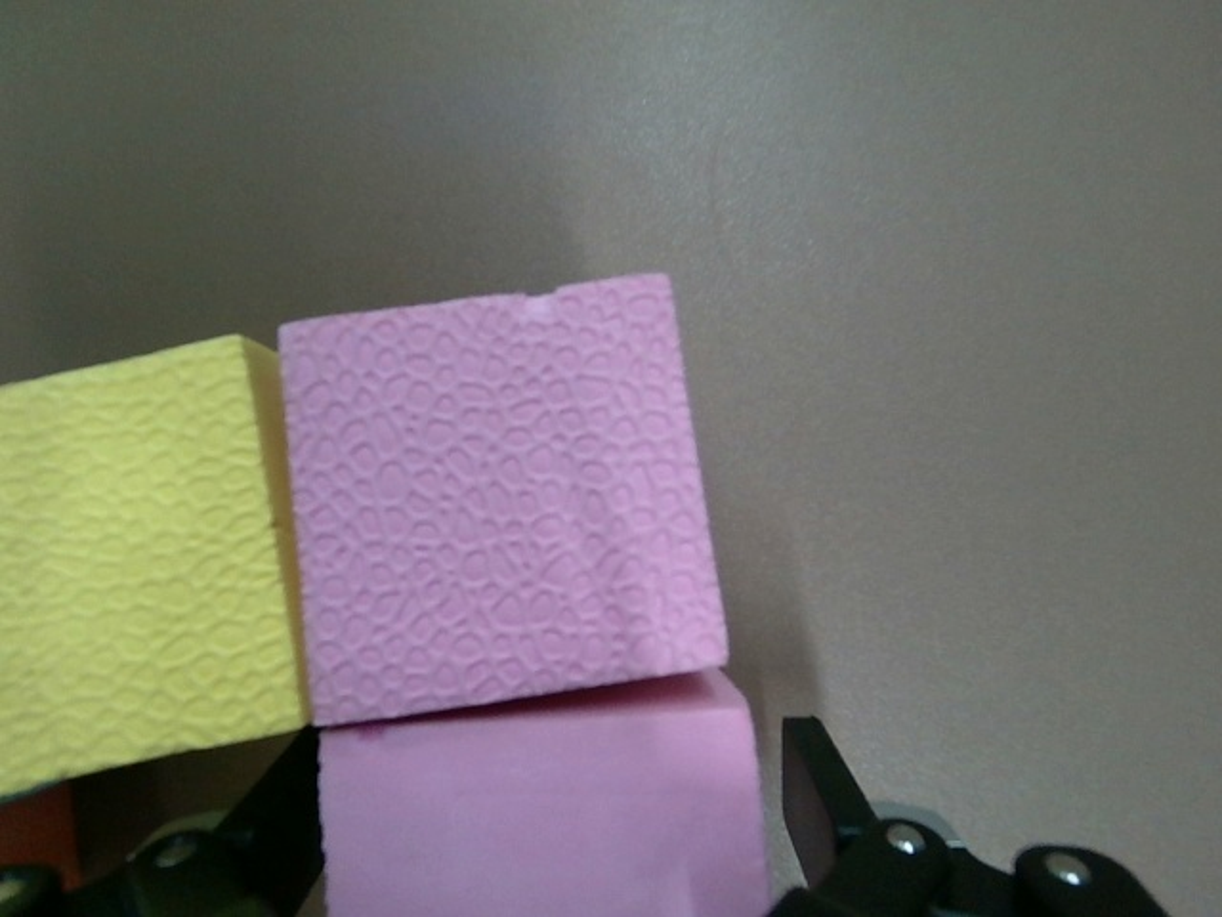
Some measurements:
(1) Does the pink block @ (499, 497) measure less than 3.7 centimeters from side to side?
Solution: no
(2) Let me know the depth of the pink block @ (499, 497). Measure in centimeters. Roughly is fine. Just the number.
Solution: 11
